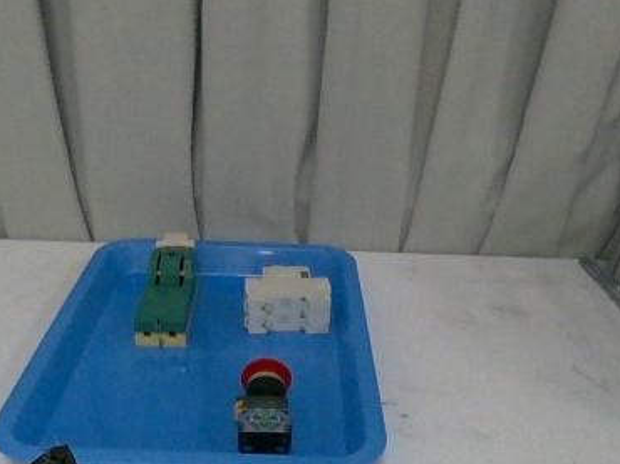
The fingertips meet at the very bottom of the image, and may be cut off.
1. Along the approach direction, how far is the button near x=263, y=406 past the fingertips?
About 11.5 inches.
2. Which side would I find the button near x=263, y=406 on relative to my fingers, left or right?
Left.
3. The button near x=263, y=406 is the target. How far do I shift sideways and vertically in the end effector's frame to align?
0.7 inches left; 8.5 inches down.
